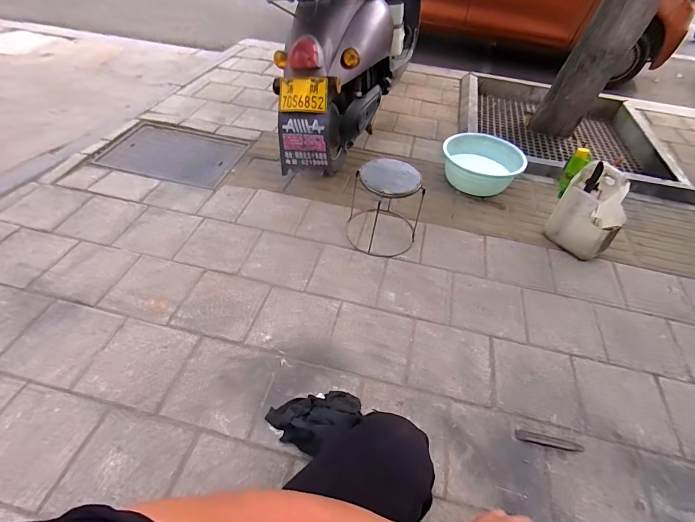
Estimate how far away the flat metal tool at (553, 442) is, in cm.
97.3
